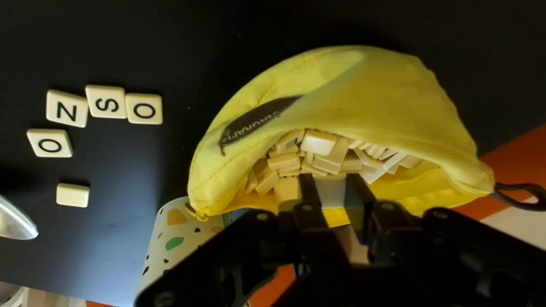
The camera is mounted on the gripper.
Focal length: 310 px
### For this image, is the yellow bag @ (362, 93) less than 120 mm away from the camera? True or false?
False

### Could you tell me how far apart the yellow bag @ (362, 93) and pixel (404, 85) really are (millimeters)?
28

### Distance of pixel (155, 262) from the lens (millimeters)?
205

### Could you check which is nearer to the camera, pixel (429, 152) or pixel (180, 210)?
pixel (429, 152)

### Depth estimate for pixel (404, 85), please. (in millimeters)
166

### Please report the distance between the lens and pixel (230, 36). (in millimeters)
163

